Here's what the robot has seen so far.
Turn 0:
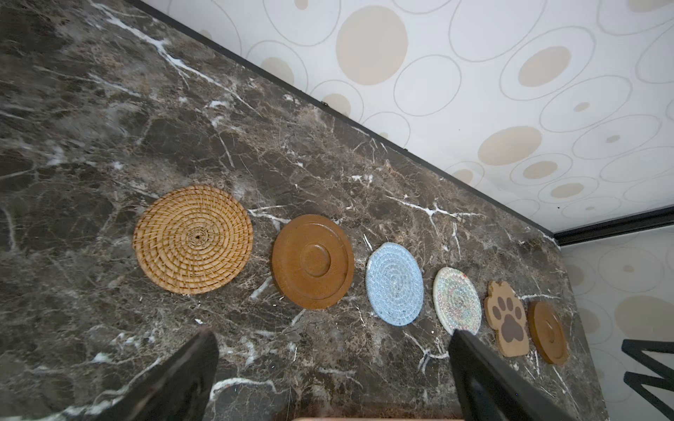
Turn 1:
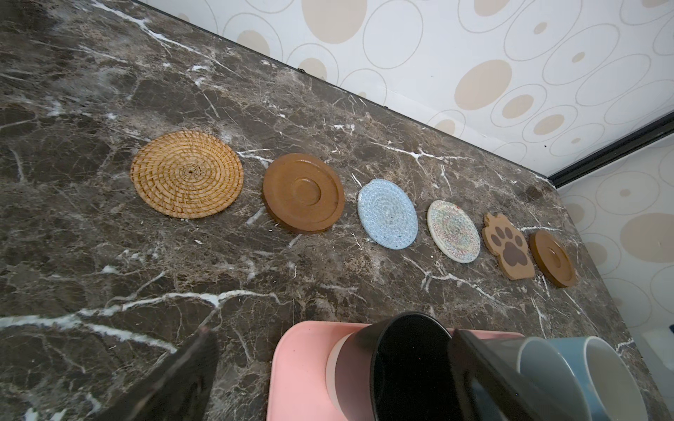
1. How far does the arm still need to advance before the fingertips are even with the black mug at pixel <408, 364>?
About 74 millimetres.
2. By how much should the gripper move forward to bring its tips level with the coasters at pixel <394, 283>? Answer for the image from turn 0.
About 198 millimetres.
